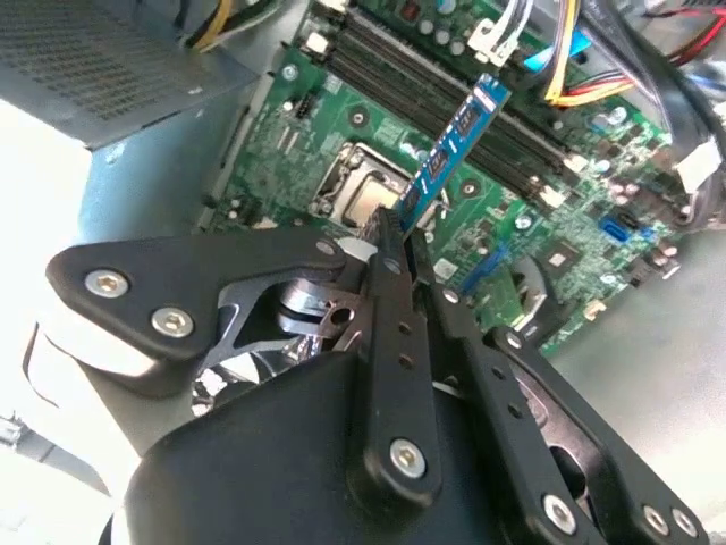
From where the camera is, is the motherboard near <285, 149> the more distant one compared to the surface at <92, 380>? Yep.
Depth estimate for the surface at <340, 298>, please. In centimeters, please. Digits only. 11.7
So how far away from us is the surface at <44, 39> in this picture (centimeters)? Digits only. 15.7
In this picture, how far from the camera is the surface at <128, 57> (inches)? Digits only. 7.2
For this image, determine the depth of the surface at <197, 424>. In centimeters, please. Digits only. 6.4
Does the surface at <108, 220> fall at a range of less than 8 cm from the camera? Nope.
